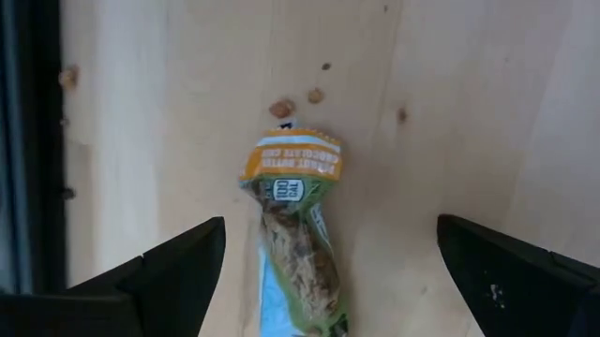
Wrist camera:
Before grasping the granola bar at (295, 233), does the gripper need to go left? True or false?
true
